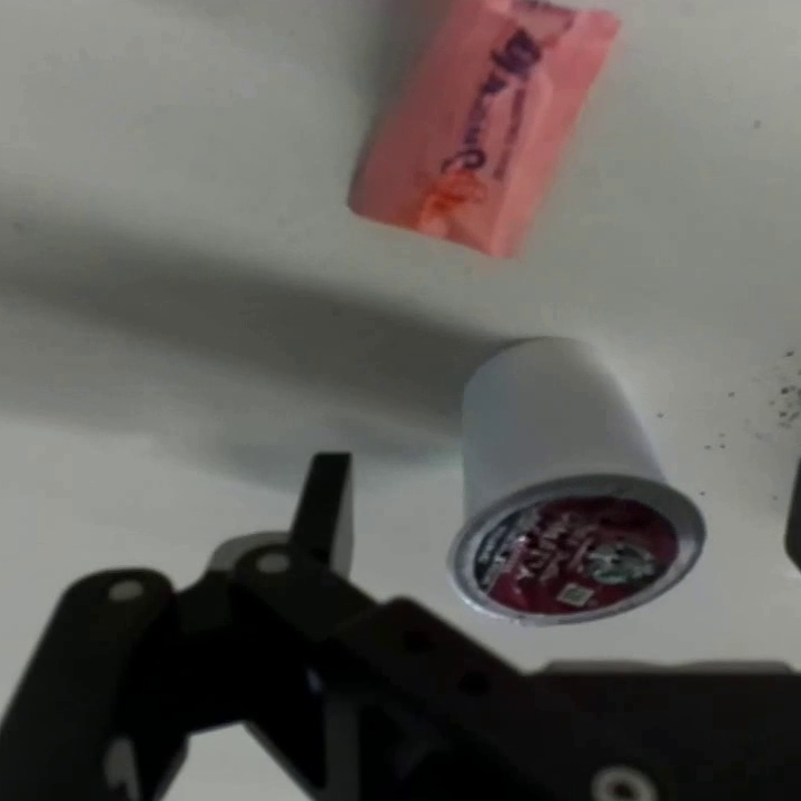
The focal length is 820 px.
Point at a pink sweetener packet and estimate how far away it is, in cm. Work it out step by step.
Location: (487, 127)
Edges: (404, 77), (563, 149)
Apparent size = √((563 - 404)² + (149 - 77)²) = 175 px
Physical size ≈ 2.9 cm
Depth = focal length · physical size / apparent size = 820 · 2.9 / 175 = 13.6 cm
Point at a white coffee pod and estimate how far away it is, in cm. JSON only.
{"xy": [552, 413], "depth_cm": 16.0}
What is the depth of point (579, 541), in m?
0.16
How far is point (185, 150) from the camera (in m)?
0.14
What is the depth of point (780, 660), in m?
0.29
